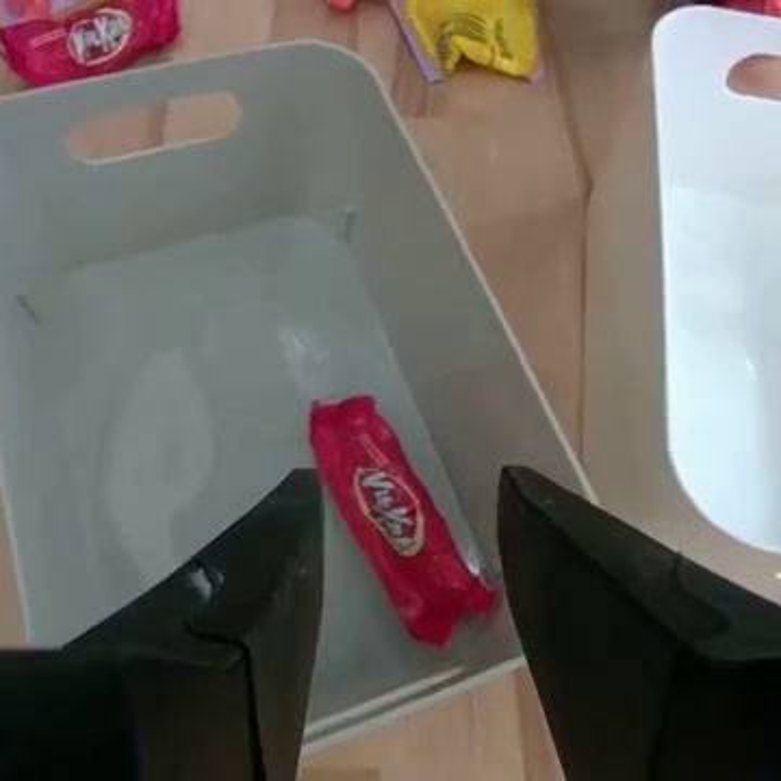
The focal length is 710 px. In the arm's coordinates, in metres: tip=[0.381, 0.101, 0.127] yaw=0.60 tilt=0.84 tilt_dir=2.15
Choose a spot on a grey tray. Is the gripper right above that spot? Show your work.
Grey tray: pixel (18, 218)
Where the gripper would land: (388, 634)
Error right in the picture ≈ -0.123 m
Error up in the picture ≈ 0.123 m
Picture right, in the arm's axes = (cos(yaw), sin(yaw)) = (cos(0.60), sin(0.60)) = (0.825, 0.565)
Picture up, in the arm's axes = (-sin(yaw), cos(yaw)) = (-0.565, 0.825)
Move = error right × picture right + error up × picture up = -0.123 × (0.825, 0.565) + 0.123 × (-0.565, 0.825) = (-0.171, 0.032) m
Goal = tip + move = (0.381, 0.101) + (-0.171, 0.032) = (0.210, 0.133) m
Distance to move = √((-0.171)² + 0.032²) = 0.174 m
Lined up (within 0.02 m)? 0.174 ≥ 0.02, so no
